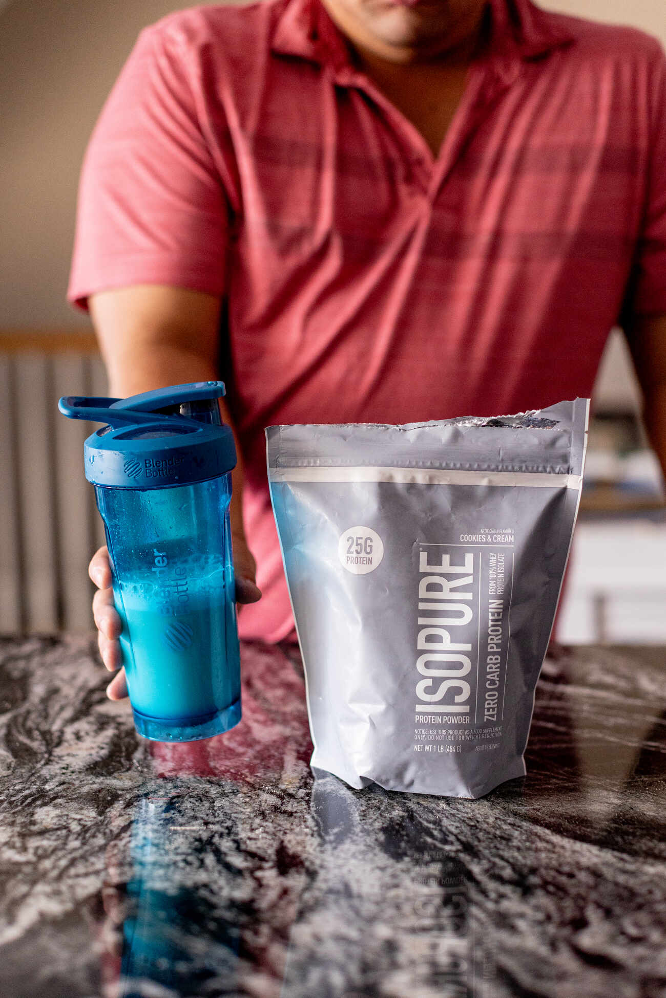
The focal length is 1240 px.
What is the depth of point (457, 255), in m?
1.064
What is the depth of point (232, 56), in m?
1.028
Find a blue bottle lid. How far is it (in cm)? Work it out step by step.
Pixel: (156, 437)
Endpoints: (86, 441), (232, 435)
Size in the image = √((232 − 86)² + (441 − 435)²) = 146 px
Physical size ≈ 8.5 cm
Distance from the camera = focal length × physical size ÷ size in the image = 1240 × 8.5 ÷ 146 = 72.2 cm
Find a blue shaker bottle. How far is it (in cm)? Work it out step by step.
Pixel: (170, 552)
Endpoints: (152, 393), (191, 740)
Size in the image = √((191 − 152)² + (740 − 393)²) = 349 px
Physical size ≈ 21.2 cm
Distance from the camera = focal length × physical size ÷ size in the image = 1240 × 21.2 ÷ 349 = 75.3 cm
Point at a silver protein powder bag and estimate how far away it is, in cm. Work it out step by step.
Pixel: (425, 588)
Endpoints: (404, 788), (443, 420)
Size in the image = √((443 − 404)² + (788 − 420)²) = 370 px
Physical size ≈ 21.7 cm
Distance from the camera = focal length × physical size ÷ size in the image = 1240 × 21.7 ÷ 370 = 72.7 cm
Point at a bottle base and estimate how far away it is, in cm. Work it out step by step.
Pixel: (188, 725)
Endpoints: (137, 731), (240, 718)
Size in the image = √((240 − 137)² + (731 − 718)²) = 104 px
Physical size ≈ 6.5 cm
Distance from the camera = focal length × physical size ÷ size in the image = 1240 × 6.5 ÷ 104 = 77.5 cm
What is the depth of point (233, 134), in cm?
101.9
